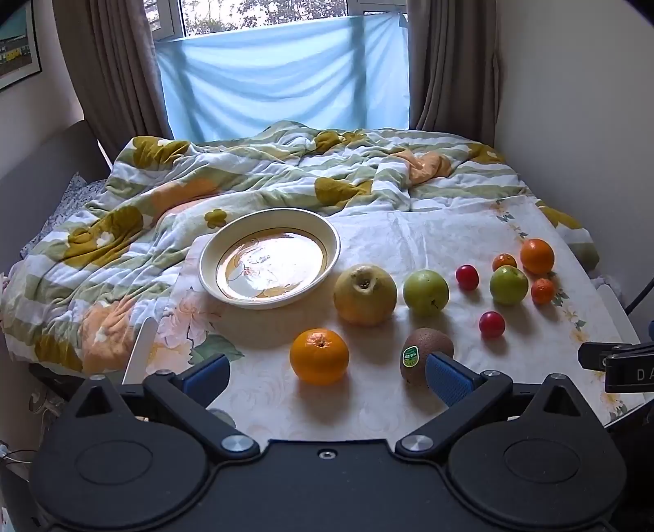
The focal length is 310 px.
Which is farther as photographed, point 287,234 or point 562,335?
point 287,234

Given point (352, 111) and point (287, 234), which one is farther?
point (352, 111)

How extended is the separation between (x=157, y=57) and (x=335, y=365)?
170.7 cm

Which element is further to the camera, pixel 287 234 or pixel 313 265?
pixel 287 234

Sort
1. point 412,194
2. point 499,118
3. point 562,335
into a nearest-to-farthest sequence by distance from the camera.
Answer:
point 562,335 → point 412,194 → point 499,118

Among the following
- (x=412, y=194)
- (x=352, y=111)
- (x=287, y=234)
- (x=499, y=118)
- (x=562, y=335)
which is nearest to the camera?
(x=562, y=335)

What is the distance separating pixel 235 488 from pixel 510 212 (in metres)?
0.589

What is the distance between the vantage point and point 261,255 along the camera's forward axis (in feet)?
1.416

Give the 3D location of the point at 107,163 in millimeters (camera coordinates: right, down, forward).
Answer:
(-1199, -667, 1247)

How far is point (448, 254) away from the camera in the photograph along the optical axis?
16.30 inches

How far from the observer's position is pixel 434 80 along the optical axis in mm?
1125

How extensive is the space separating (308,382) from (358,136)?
1.119 metres

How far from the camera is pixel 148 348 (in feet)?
1.053

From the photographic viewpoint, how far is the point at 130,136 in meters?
1.160

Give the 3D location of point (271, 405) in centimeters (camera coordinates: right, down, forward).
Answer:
(-5.6, 11.9, 28.6)

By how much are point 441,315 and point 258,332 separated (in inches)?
8.53

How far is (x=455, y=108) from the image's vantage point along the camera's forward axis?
1.239m

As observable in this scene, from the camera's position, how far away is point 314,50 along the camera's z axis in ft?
3.805

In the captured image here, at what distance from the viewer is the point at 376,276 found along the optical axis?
1.039 feet

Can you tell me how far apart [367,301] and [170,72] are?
5.345 ft

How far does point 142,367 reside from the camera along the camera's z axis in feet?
0.990

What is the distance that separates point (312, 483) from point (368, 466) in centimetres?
1.2

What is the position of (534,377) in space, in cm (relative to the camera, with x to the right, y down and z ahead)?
(23.2, 10.3, 27.2)
